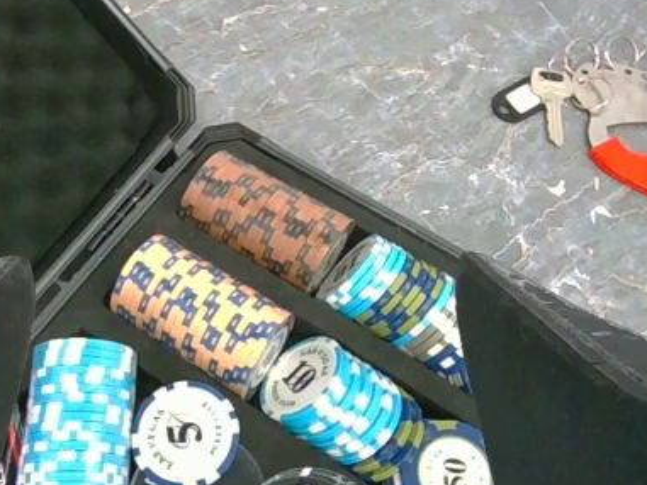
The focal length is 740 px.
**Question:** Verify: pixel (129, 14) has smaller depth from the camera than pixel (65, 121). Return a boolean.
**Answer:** False

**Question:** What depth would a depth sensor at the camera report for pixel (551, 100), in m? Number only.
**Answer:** 0.437

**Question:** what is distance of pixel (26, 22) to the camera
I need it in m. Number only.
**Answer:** 0.316

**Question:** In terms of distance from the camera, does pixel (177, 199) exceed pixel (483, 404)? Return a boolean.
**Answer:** True

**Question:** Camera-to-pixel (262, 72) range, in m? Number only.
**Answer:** 0.430

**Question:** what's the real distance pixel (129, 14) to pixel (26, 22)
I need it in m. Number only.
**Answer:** 0.133

